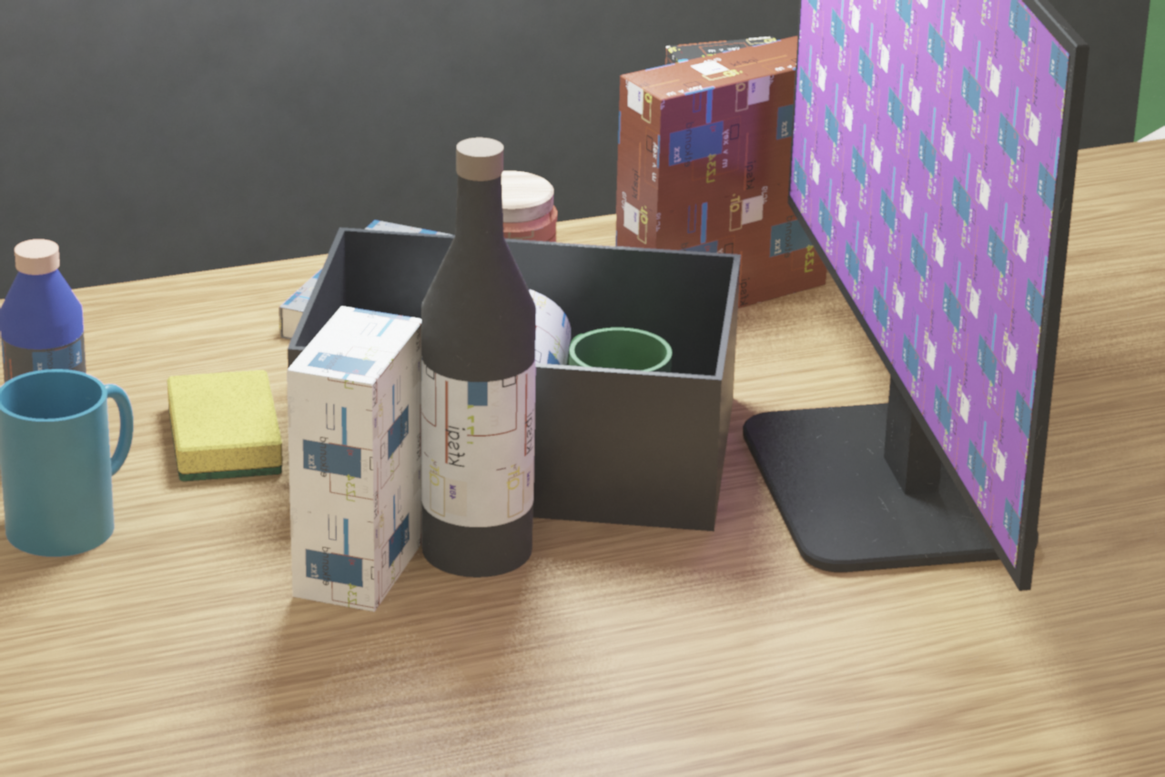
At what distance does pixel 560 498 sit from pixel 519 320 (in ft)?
0.610

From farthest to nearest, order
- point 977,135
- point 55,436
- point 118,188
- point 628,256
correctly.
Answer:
1. point 118,188
2. point 628,256
3. point 55,436
4. point 977,135

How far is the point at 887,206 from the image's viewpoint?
210.9 centimetres

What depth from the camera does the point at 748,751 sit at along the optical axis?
188.6cm

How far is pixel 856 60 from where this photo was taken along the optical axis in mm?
2164

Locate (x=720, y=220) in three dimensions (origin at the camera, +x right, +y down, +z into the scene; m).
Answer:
(0.108, -0.132, 2.381)

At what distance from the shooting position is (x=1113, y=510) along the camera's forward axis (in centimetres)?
215.9

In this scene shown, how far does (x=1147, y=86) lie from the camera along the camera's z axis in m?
4.986

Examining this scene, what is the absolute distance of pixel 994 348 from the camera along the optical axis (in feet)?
6.221

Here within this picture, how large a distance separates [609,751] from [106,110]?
3.409 ft

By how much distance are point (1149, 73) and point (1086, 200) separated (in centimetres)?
248.5

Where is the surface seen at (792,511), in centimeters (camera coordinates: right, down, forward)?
(14.7, 8.6, 212.8)

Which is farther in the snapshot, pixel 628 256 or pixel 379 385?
pixel 628 256

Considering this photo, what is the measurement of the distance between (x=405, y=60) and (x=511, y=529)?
83.6cm

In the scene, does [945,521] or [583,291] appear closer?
[945,521]

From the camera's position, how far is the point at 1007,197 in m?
1.850

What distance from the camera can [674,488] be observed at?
210.8 cm
